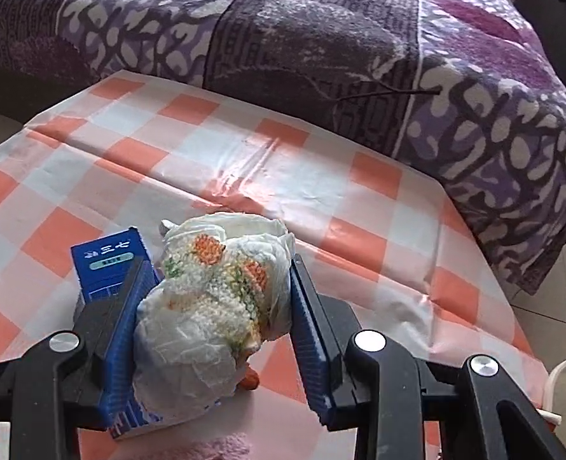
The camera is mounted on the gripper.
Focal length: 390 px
How far away from the viewer does the point at [122, 264] sit?
Approx. 0.262 meters.

How far away from the viewer does the point at [196, 435] sit?
Approx. 0.228 meters.

How far away from the viewer does the point at [277, 329] sit?
Approx. 0.109 meters.

How far away from the viewer does the point at [245, 285] sit?
Approx. 0.099 meters.

How far away from the viewer does the point at [94, 110] sit?
Approx. 0.415 meters.

How far away from the viewer does the point at [265, 306] sit?
Approx. 0.103 meters.

Estimate how far from the lens the point at [282, 118] is.
Approx. 0.454 meters.

